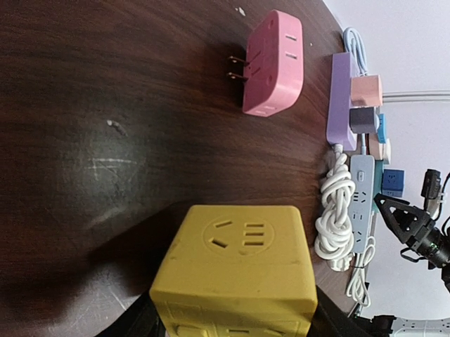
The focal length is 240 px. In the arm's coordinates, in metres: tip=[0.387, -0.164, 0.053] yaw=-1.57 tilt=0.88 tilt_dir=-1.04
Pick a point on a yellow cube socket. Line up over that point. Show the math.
Yellow cube socket: at (239, 260)
Going straight down, the gripper lands at: (233, 298)
Gap right in the image: about -0.006 m (measured parallel to the ground, though from here the point appears right of the landing spot)
Gap up in the image: about 0.023 m
Image right, in the arm's axes = (cos(yaw), sin(yaw)) = (cos(-1.57), sin(-1.57)) = (0.001, -1.000)
Image up, in the arm's axes = (-sin(yaw), cos(yaw)) = (1.000, 0.001)
Move = gap right * image right + gap up * image up = -0.006 * (0.001, -1.000) + 0.023 * (1.000, 0.001) = (0.023, 0.006) m
Target = tip + move = (0.387, -0.164) + (0.023, 0.006) = (0.410, -0.158) m
Distance to move = sqrt(0.023^2 + 0.006^2) = 0.024 m
Already lined up (within 0.02 m)? 0.024 >= 0.02, so no
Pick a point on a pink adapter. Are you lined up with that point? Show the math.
Pink adapter: at (273, 63)
Going straight down, the gripper lands at: (233, 298)
Gap right in the image: about 0.038 m
Gap up in the image: about 0.116 m
Image right, in the arm's axes = (cos(yaw), sin(yaw)) = (cos(-1.57), sin(-1.57)) = (0.001, -1.000)
Image up, in the arm's axes = (-sin(yaw), cos(yaw)) = (1.000, 0.001)
Move = gap right * image right + gap up * image up = 0.038 * (0.001, -1.000) + 0.116 * (1.000, 0.001) = (0.116, -0.038) m
Target = tip + move = (0.387, -0.164) + (0.116, -0.038) = (0.503, -0.202) m
Distance to move = sqrt(0.116^2 + (-0.038)^2) = 0.122 m
Lined up (within 0.02 m)? 0.122 >= 0.02, so no
